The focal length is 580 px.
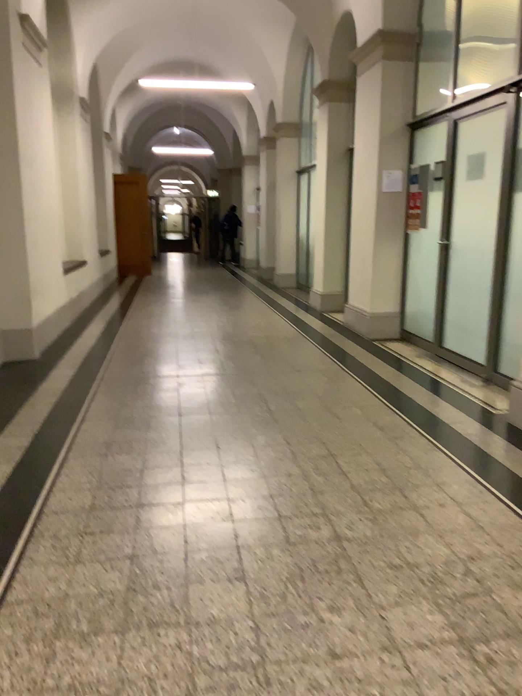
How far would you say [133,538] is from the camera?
2273 mm

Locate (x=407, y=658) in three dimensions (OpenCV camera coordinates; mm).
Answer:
(424, 910, 1652)

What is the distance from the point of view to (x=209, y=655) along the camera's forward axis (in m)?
1.66

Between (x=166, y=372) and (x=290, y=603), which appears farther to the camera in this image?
(x=166, y=372)

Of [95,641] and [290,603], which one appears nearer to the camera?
[95,641]

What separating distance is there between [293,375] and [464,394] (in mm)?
1316

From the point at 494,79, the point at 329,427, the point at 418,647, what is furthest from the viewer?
the point at 494,79

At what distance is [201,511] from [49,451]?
1129mm

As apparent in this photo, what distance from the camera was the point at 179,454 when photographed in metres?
3.12

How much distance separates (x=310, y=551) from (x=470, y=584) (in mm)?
573

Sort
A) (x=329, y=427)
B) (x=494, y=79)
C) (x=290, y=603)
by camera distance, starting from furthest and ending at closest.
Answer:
(x=494, y=79)
(x=329, y=427)
(x=290, y=603)

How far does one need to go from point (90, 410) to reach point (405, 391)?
2.24 m

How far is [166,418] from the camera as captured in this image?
12.1ft

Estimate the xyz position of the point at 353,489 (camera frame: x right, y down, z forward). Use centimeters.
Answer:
(44, 70, 270)

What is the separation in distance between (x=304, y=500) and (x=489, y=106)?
3.46 meters

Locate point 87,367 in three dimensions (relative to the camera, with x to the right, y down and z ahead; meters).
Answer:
(-1.47, 0.23, 4.89)

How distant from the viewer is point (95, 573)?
204 cm

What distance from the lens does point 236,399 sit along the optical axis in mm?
4066

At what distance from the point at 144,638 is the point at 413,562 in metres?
0.99

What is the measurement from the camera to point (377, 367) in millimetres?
4906

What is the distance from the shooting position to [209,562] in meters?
2.12

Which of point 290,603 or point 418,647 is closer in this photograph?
point 418,647

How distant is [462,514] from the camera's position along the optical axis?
97.3 inches
